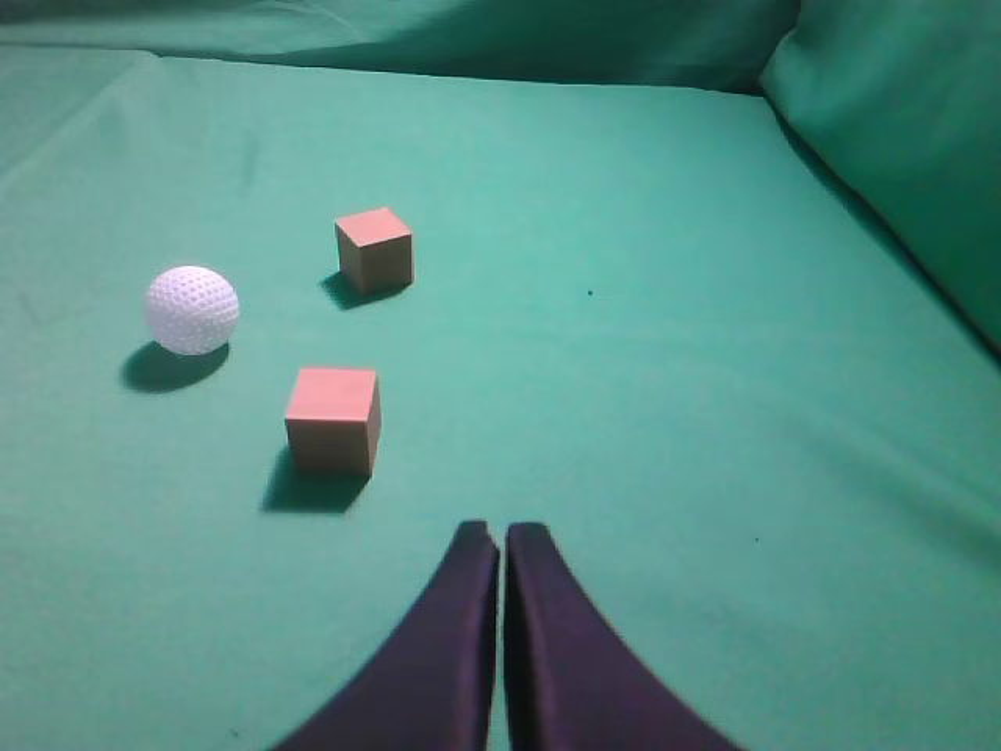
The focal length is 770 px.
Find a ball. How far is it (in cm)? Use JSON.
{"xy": [193, 305], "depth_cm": 32.9}
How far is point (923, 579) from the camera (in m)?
0.271
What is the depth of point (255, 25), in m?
0.677
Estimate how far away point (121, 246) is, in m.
0.427
